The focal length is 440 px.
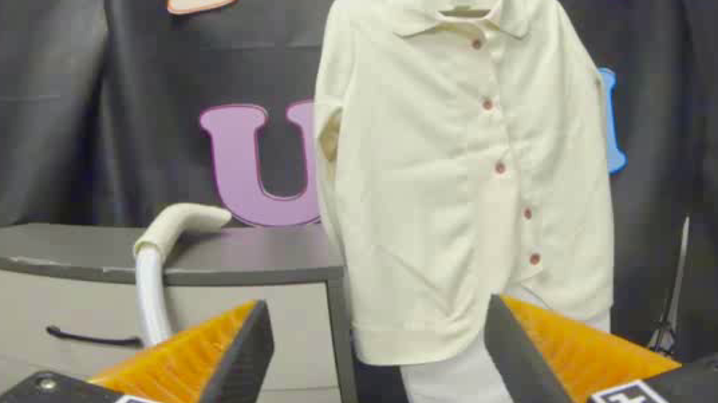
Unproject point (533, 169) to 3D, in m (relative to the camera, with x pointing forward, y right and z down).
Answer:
(0.637, 0.267, -0.050)

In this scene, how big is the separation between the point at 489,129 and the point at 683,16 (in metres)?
1.097

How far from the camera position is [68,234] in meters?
0.582

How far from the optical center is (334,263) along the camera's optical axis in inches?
18.21

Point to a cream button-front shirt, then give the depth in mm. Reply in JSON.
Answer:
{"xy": [462, 173], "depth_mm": 617}

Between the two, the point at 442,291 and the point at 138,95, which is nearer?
the point at 442,291

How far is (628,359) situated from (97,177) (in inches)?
40.75

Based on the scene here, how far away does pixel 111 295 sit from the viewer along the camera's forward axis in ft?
1.363

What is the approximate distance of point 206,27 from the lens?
89.2 centimetres

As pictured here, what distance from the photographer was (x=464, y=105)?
0.624m

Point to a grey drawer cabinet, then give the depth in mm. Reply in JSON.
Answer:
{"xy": [118, 253], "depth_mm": 484}

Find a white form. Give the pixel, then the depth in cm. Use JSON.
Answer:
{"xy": [462, 394], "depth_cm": 61.2}

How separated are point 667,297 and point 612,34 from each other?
1008mm

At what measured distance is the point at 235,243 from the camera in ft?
1.869

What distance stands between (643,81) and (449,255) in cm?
91.9

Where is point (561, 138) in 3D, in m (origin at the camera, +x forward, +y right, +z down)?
(0.655, 0.330, -0.107)

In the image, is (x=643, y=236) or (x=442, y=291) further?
(x=643, y=236)

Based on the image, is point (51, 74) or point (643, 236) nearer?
point (51, 74)

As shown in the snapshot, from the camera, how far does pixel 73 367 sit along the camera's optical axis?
0.418 meters

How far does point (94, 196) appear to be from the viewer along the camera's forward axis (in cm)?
88.6
